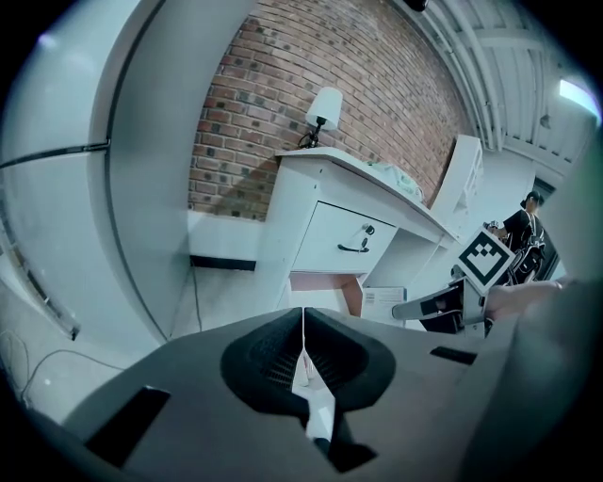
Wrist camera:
Input: Looking from the camera, how much further away is the point at column 243, row 164 than the box near column 382, row 304? Measure in cm.
Output: Something like 44.1 cm.
Input: Looking from the camera, how much further away is the point at column 410, row 273 than the point at column 268, row 141? Measure in cm.
Output: Something like 16.1 cm.
Input: Looking from the camera, how much further away is the point at column 172, row 289 than the point at column 383, row 199? Measure in cm.
Output: Something like 16.0 cm.
Input: I'd like to know the distance between the box near column 382, row 304 and the point at column 383, row 199. Measure in cm.
Output: I get 27.2 cm.
Input: Please report the distance between the lens and the point at column 430, row 221. Measure in cm.
Output: It's 52.7 cm away.
Input: What's the depth to the point at column 171, row 226? Measure in cm.
Output: Close to 46.6 cm.
Input: how far apart the point at column 268, row 141 and the point at column 410, row 273
Measure in cm.
Output: It comes to 119.0 cm.
